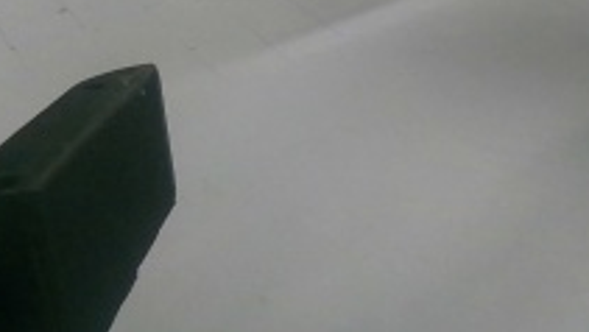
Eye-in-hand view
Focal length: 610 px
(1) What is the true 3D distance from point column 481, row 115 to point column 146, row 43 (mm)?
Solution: 149 millimeters.
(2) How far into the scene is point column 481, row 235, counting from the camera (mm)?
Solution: 201 millimeters.
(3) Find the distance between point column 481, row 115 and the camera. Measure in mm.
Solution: 243 millimeters.
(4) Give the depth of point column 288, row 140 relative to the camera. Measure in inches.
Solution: 9.2 inches.
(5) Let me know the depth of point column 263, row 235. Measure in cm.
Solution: 20.2 centimeters.
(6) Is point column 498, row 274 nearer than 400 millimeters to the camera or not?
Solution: Yes.
